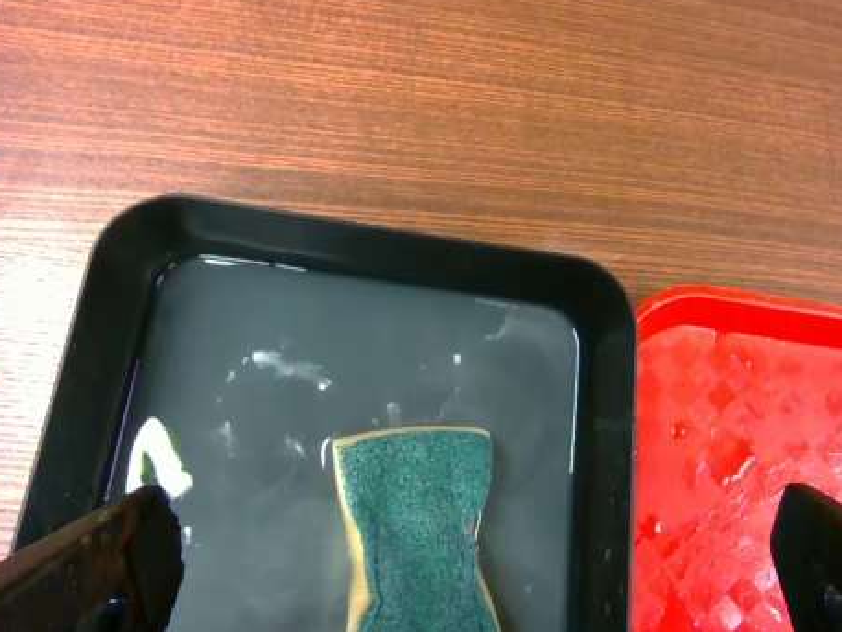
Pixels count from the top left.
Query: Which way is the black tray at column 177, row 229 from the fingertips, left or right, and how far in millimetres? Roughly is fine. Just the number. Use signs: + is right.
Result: -107
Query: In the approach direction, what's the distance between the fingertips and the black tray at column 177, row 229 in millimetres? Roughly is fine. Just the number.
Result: 134
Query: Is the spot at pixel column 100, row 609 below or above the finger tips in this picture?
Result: below
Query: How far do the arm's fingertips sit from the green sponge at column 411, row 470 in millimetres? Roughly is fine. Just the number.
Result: 123
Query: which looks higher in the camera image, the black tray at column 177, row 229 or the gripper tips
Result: the black tray at column 177, row 229
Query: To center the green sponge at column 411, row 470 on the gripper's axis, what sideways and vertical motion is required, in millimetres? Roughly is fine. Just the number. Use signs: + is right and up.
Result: [-22, -74]
